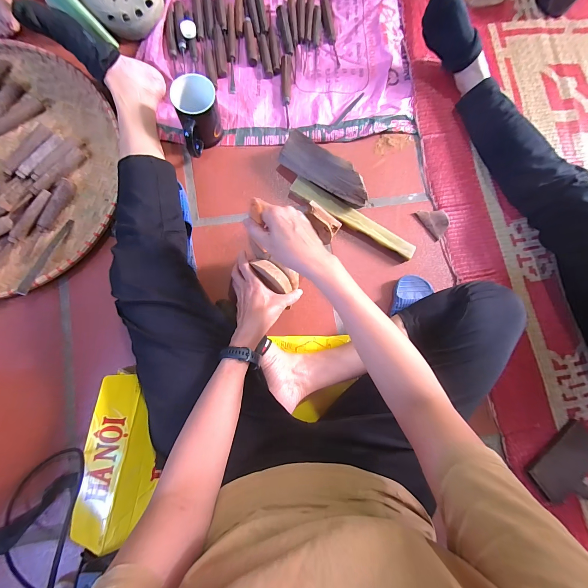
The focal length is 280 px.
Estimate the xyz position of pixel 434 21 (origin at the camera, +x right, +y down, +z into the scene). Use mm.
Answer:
(281, -545, 567)

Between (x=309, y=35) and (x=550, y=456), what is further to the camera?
(x=309, y=35)

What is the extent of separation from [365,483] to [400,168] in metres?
0.604

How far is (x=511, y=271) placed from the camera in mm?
607

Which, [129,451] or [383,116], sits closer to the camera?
[129,451]

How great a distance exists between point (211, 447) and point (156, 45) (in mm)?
782

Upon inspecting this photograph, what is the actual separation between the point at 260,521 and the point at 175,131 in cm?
69.0

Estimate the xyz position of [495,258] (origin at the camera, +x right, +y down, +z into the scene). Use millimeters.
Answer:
(434, -77, 609)

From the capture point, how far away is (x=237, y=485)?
0.352 meters

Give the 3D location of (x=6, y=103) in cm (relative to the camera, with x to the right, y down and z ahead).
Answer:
(-57.8, -38.3, 55.1)

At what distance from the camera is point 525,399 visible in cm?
57.1

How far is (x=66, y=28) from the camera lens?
1.551ft

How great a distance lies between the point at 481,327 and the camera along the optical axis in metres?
0.433

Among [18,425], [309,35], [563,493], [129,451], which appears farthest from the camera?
[309,35]

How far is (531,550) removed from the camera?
0.179 meters

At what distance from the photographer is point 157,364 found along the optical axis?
1.346ft

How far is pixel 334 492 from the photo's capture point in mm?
333

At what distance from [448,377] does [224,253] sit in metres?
0.451

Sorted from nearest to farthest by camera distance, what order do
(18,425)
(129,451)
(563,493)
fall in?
(129,451) → (18,425) → (563,493)

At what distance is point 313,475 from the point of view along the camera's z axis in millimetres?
357

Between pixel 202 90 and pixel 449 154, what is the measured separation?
1.757ft

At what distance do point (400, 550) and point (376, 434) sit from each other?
0.190 metres
